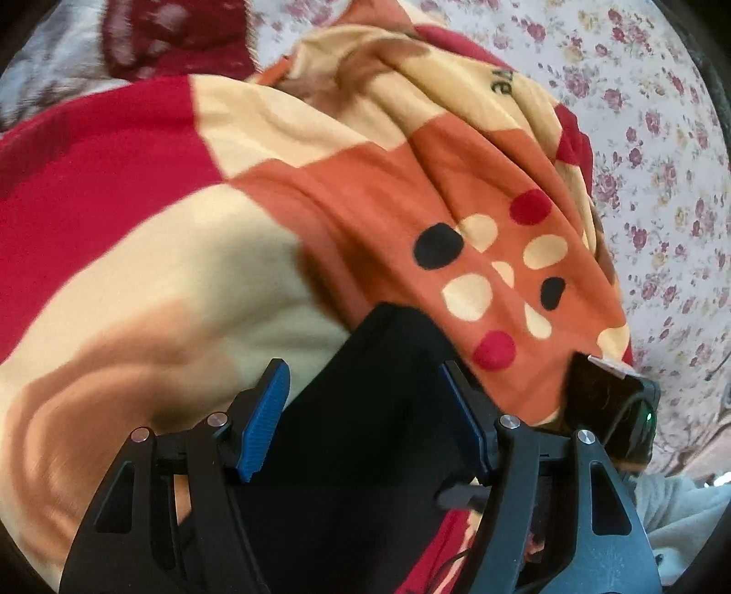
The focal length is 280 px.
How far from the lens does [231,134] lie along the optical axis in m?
0.14

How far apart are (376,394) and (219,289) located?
0.09m

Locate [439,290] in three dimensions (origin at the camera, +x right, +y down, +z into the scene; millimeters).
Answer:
(47, -5, 166)

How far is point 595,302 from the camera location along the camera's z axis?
0.19 metres

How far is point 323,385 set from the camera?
128 millimetres

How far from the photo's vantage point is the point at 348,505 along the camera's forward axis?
0.343ft

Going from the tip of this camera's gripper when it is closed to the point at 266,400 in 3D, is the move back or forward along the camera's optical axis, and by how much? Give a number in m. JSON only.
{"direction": "back", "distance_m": 0.043}

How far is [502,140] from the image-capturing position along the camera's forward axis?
153mm

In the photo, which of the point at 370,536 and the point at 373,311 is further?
the point at 373,311

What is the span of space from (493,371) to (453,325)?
42mm

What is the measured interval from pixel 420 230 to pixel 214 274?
0.12 m

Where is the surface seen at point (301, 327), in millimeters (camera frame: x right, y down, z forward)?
(-29, 14, 135)

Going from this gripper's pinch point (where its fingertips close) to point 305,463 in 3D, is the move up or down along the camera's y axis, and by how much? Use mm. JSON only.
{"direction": "down", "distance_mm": 38}

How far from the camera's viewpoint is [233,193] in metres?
0.13

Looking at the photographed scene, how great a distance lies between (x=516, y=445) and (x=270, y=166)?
0.17 m

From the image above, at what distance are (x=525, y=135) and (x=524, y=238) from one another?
0.08 m

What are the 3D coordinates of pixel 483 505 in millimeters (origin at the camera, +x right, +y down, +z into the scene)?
(68, 115, 115)

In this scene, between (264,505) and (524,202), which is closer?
(264,505)

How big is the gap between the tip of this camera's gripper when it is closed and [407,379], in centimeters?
2.4

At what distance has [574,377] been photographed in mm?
172

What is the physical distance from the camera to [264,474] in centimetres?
9.9

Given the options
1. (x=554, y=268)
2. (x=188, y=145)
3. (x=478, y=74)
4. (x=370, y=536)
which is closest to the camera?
(x=370, y=536)

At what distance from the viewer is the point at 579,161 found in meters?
0.16

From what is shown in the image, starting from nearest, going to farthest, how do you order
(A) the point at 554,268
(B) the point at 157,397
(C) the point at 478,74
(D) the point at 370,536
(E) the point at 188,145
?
(B) the point at 157,397 < (D) the point at 370,536 < (E) the point at 188,145 < (C) the point at 478,74 < (A) the point at 554,268

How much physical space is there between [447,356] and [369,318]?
4.8cm

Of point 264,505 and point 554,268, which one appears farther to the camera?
point 554,268

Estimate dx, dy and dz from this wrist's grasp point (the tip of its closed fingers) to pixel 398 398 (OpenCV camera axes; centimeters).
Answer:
(1.8, 1.4, 0.0)
